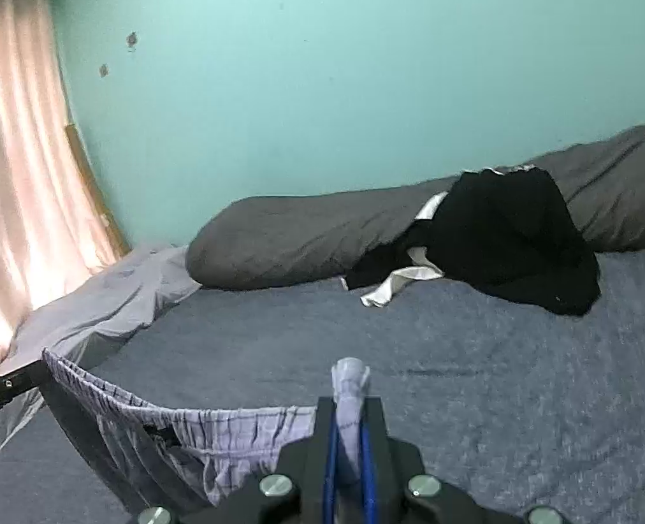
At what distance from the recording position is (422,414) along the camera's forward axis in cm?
53.2

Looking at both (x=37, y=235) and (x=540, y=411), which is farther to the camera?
(x=37, y=235)

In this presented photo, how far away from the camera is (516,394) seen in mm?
499

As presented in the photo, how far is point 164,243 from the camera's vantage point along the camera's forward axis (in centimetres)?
179.8

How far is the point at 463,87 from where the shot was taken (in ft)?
3.454

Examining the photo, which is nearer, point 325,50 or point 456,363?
point 456,363

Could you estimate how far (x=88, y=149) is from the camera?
189.6cm

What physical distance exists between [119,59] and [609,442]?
7.208 ft

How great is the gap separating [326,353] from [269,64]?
1.060 m

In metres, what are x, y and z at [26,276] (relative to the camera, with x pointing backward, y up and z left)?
(-1.524, -0.020, 1.452)

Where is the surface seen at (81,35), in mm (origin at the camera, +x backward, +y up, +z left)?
(-1605, 1299, 1338)

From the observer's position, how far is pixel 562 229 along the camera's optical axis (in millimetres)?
765

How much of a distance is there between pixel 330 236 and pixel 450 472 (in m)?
0.765

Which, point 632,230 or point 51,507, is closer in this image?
point 51,507

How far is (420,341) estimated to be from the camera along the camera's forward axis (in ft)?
2.350

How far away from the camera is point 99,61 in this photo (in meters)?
1.622

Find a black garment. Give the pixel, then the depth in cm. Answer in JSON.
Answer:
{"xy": [516, 248], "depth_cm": 81.7}

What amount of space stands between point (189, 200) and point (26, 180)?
0.919 meters

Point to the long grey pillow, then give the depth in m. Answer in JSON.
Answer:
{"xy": [325, 236], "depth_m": 1.101}
